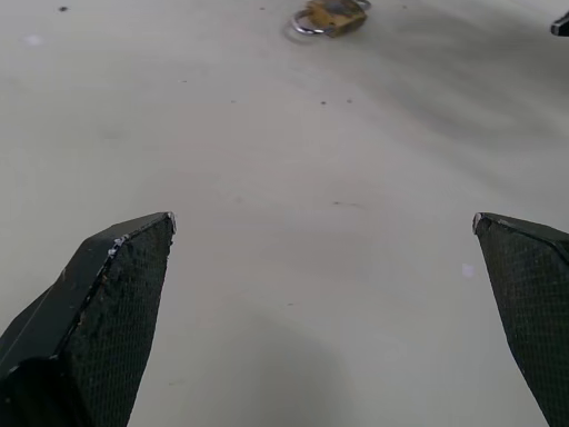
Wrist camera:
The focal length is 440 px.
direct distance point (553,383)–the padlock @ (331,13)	19.3 centimetres.
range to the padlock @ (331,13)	21.6 centimetres.
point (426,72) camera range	20.6 centimetres.
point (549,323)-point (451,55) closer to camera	Point (549,323).
